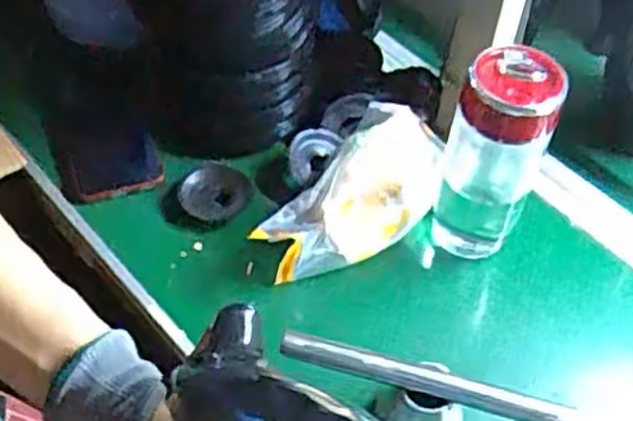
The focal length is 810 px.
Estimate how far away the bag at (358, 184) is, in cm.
67.5
